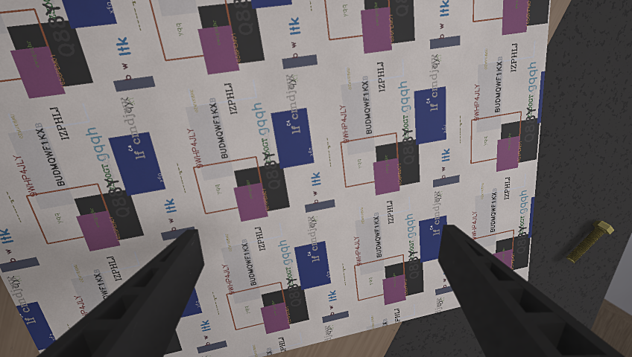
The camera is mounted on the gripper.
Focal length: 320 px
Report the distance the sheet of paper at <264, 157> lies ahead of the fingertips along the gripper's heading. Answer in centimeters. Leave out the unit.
4.6
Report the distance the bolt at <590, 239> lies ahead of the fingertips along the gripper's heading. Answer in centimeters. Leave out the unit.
7.4
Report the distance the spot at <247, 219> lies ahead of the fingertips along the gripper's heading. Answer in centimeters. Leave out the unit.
4.1
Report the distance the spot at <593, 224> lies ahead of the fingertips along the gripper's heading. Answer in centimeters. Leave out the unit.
8.1
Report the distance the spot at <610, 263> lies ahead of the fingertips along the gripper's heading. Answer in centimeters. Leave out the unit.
8.3
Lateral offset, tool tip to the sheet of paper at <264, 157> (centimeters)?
left: 2.8
